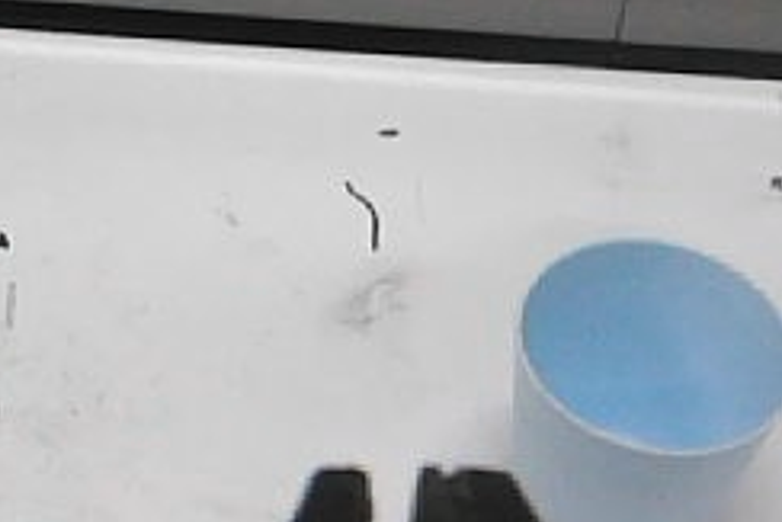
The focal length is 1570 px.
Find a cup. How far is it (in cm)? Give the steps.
Position in the image: (658, 360)
Edges: (519, 340), (742, 472)
Size in the image = √((742 − 519)² + (472 − 340)²) = 259 px
True size ≈ 7.4 cm
Distance from the camera = focal length × true size ÷ size in the image = 1570 × 7.4 ÷ 259 = 44.9 cm
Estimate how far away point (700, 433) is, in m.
0.476
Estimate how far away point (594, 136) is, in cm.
60.0
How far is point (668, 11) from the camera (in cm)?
61.3
